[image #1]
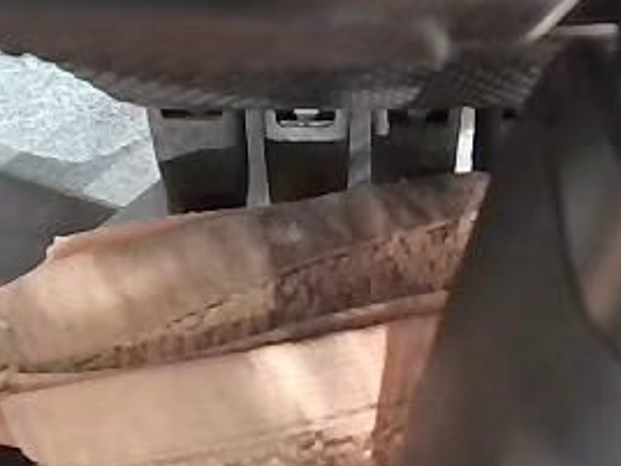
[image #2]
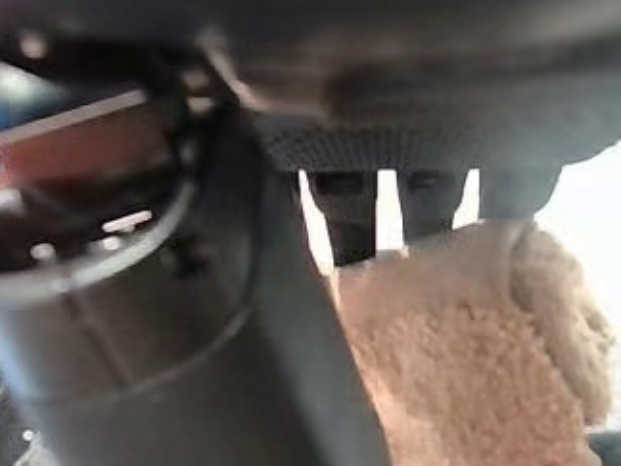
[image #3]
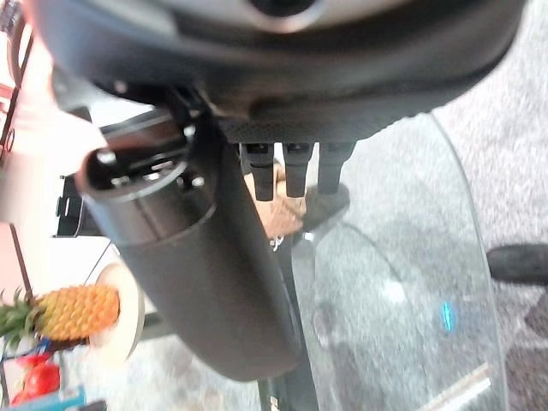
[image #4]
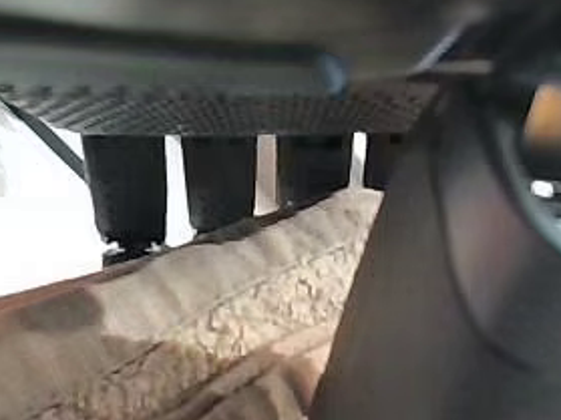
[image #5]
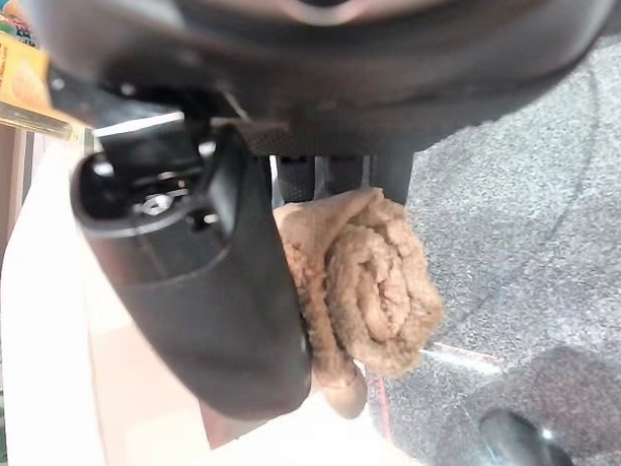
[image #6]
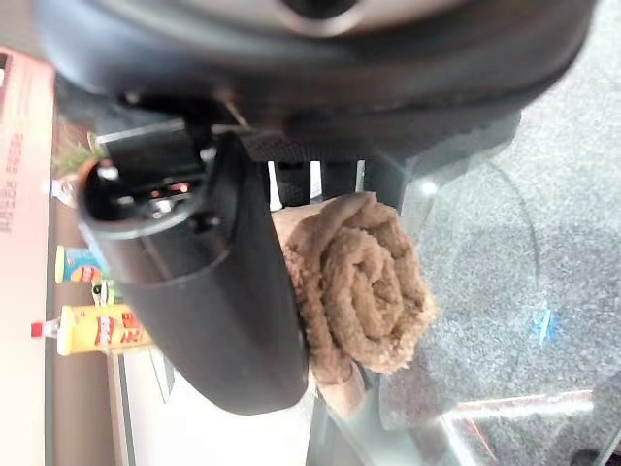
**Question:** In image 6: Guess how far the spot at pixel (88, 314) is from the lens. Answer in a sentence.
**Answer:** The spot at pixel (88, 314) sits about 0.469 m away.

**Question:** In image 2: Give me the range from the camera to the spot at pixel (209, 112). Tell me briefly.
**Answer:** Around 0.065 m.

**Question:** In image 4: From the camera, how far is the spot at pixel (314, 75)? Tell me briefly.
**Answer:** Close to 0.065 m.

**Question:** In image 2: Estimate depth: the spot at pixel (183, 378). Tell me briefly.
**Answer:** Around 0.062 m.

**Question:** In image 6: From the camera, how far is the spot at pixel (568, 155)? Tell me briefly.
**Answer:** Depth: 0.471 m.

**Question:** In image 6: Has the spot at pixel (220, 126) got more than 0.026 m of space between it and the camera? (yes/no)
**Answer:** Yes.

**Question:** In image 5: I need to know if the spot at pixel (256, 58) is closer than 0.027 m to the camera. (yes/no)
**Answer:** No.

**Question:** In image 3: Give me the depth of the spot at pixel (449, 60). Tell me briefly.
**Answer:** 0.050 m.

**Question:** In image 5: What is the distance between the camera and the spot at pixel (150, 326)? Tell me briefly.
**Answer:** About 0.065 m from the camera.

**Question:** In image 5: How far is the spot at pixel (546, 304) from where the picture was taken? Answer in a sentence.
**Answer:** I'd say 0.393 m.

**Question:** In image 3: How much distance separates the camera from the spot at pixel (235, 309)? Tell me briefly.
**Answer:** Approximately 0.079 m.

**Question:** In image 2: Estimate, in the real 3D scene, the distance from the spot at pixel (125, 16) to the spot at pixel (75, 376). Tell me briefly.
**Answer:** Around 0.034 m.

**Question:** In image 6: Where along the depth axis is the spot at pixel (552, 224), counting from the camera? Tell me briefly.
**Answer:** Roughly 0.481 m.

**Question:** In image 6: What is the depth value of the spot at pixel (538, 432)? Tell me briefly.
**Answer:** Roughly 0.453 m from the viewpoint.

